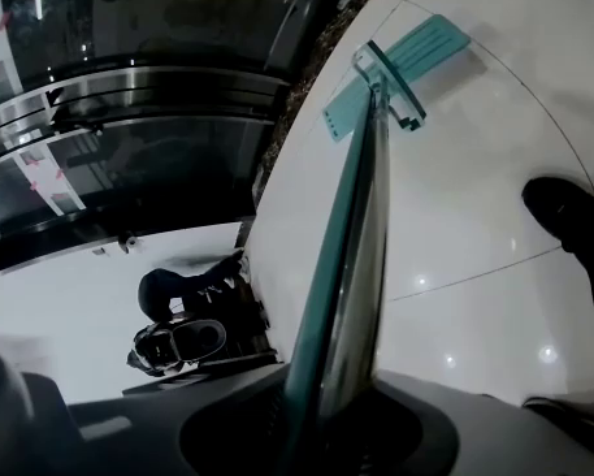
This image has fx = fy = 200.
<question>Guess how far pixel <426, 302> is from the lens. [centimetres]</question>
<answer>Approximately 47.8 centimetres.</answer>
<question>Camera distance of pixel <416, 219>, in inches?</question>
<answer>About 19.6 inches from the camera.</answer>
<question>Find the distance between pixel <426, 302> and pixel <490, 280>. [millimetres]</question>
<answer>It comes to 194 millimetres.</answer>
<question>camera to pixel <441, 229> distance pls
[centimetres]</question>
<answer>I'd estimate 43.6 centimetres.</answer>
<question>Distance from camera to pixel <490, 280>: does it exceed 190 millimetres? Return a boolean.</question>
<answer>true</answer>
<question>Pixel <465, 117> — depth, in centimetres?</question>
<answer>It's roughly 35.1 centimetres from the lens.</answer>
